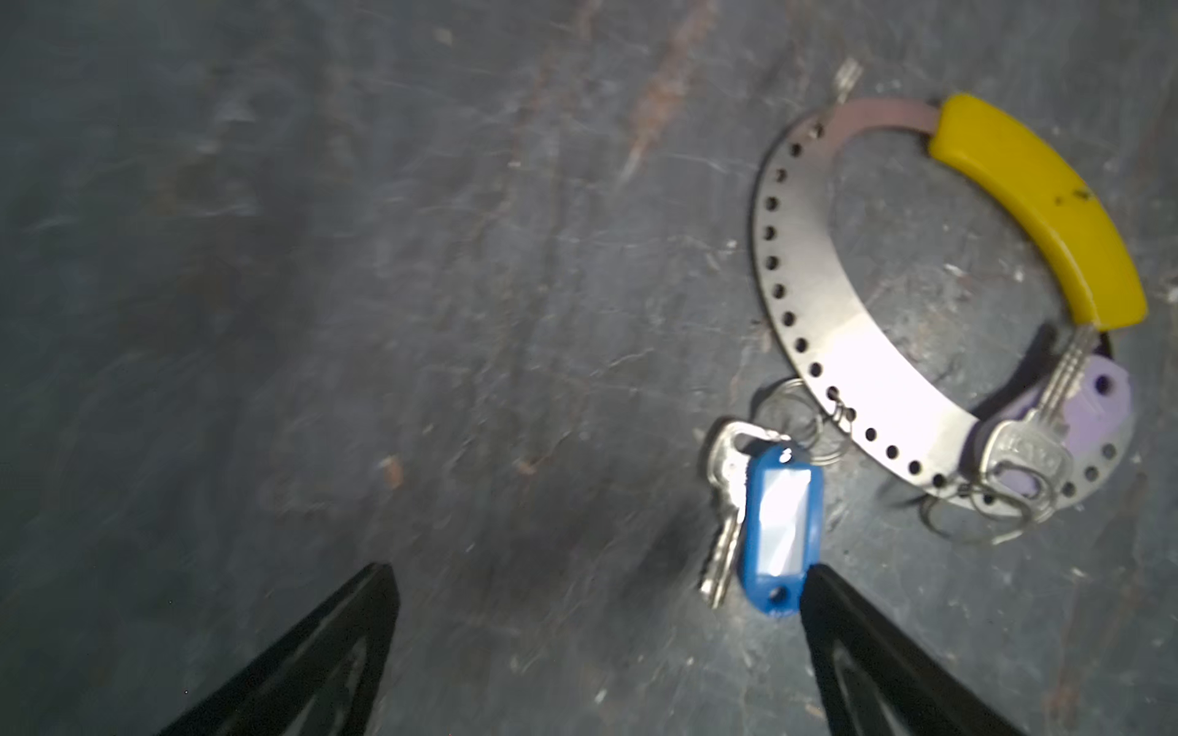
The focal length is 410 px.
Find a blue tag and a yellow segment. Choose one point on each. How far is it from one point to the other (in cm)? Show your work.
Blue tag: at (783, 522), depth ≈ 12.1 cm
Yellow segment: at (983, 141), depth ≈ 12.0 cm
Gap in the image plane ≈ 11.9 cm
Depth gap = 12.1 - 12.0 = 0.1 cm
Straight-line distance = sqrt(gap in the image plane^2 + depth gap^2) = sqrt(11.9^2 + 0.1^2) = 11.9 cm
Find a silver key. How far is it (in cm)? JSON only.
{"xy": [726, 458], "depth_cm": 12.4}
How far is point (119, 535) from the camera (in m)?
0.123
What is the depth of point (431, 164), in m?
0.121
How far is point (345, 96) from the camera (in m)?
0.121
